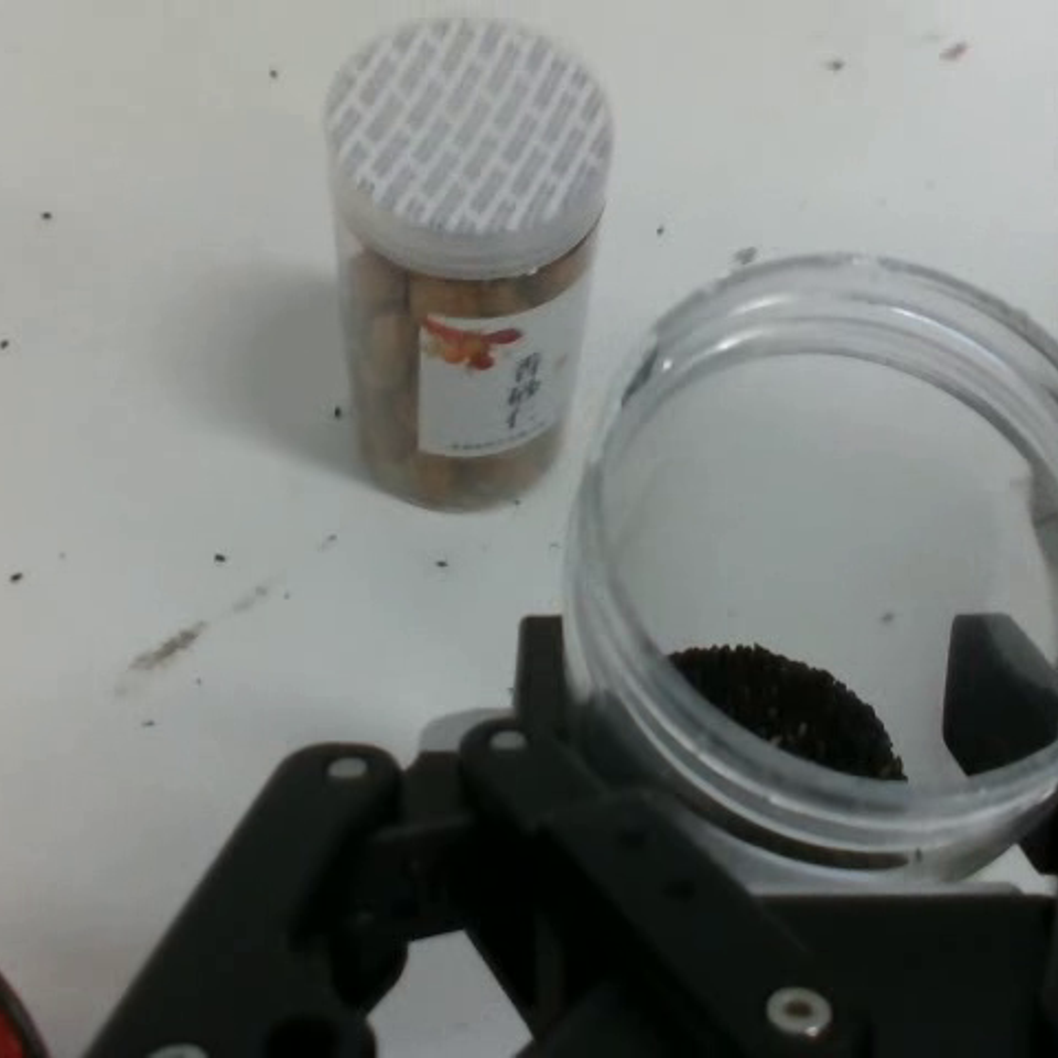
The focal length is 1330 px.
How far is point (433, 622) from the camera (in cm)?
36.7
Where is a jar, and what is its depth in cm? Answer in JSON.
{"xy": [466, 126], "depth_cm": 29.4}
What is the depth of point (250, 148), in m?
0.445
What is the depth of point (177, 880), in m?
0.329
